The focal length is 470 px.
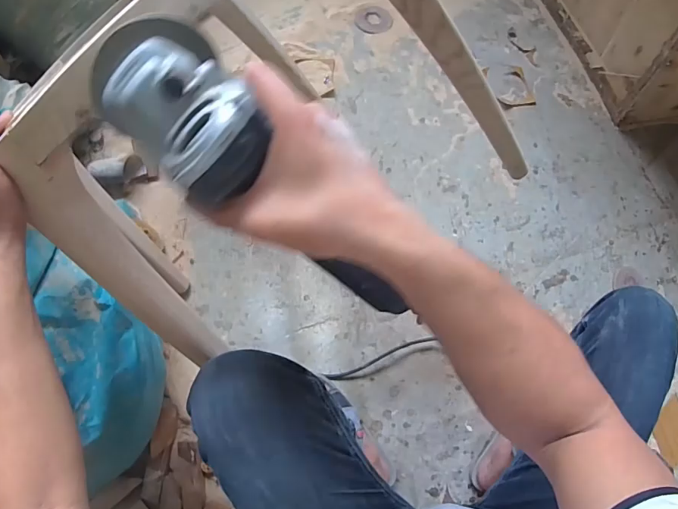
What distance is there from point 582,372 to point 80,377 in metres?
0.562

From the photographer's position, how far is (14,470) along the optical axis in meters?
0.247

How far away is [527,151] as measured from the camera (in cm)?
98.2

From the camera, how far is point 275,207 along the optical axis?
0.839ft

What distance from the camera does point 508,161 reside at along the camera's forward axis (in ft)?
1.890

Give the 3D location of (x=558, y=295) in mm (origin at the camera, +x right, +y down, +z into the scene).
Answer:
(450, 80, 873)

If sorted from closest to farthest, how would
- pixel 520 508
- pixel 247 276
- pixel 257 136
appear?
pixel 257 136 < pixel 520 508 < pixel 247 276

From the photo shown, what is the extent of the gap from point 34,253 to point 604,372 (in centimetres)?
71.5

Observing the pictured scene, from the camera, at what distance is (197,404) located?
1.277ft

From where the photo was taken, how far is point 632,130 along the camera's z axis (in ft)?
3.276

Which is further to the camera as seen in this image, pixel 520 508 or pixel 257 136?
pixel 520 508

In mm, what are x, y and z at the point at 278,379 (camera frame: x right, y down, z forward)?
(-51, 108, 393)

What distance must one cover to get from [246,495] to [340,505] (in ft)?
0.325

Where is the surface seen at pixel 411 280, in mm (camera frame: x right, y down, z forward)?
(42, 15, 264)

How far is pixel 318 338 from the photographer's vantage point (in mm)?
844

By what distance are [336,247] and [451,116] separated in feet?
2.775

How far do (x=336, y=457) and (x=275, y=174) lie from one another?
293 millimetres

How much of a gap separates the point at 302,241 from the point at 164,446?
65.0cm

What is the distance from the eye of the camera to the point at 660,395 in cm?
41.0

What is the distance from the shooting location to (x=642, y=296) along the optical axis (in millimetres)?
425

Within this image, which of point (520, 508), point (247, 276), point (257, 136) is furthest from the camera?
point (247, 276)

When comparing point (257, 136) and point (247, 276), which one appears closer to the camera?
point (257, 136)
